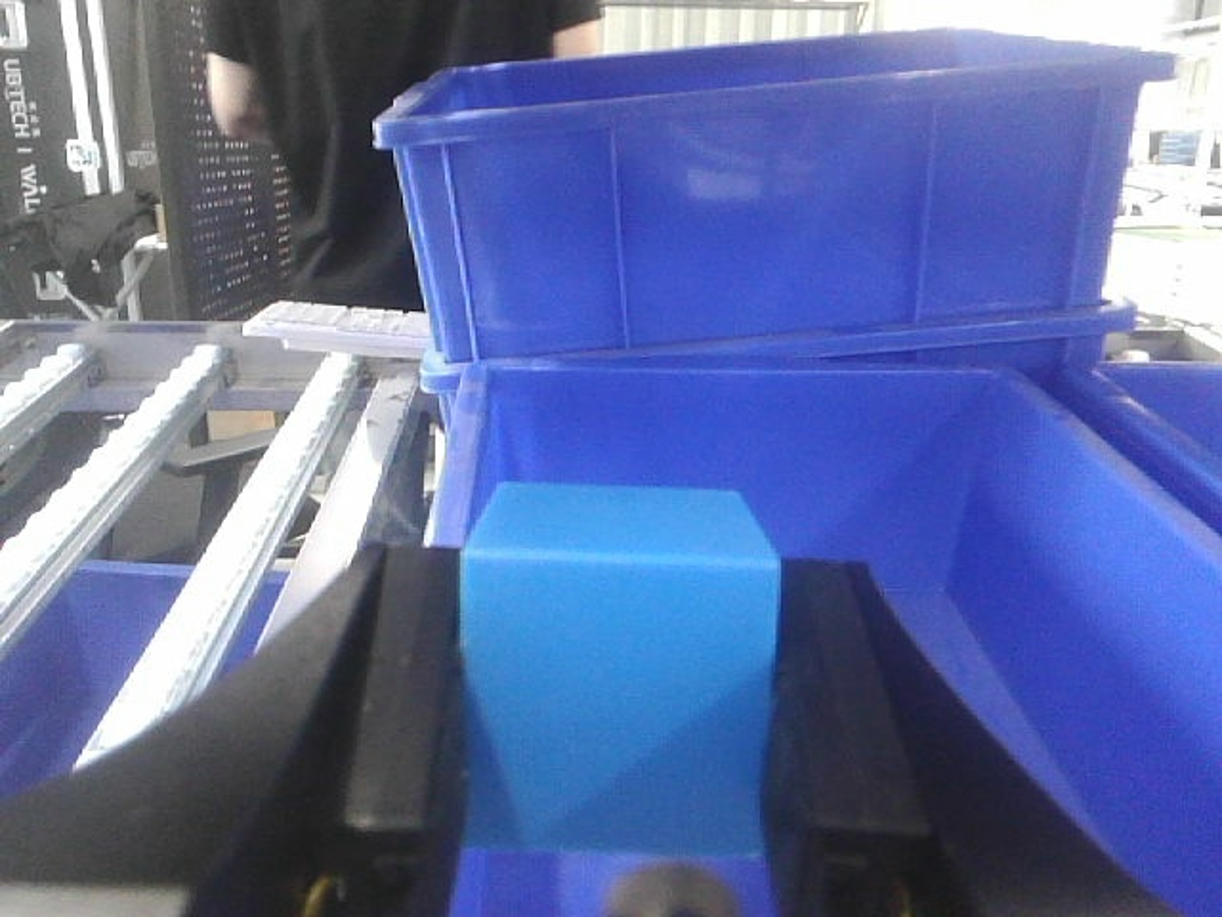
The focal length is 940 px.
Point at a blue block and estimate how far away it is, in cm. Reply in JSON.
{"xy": [617, 658], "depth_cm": 10.5}
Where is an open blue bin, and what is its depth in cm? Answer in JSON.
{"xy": [728, 413], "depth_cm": 60.8}
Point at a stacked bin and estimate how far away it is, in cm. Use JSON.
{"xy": [762, 191], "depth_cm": 58.0}
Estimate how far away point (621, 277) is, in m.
0.60
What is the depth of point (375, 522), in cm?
71.0
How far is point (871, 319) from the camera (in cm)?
61.6
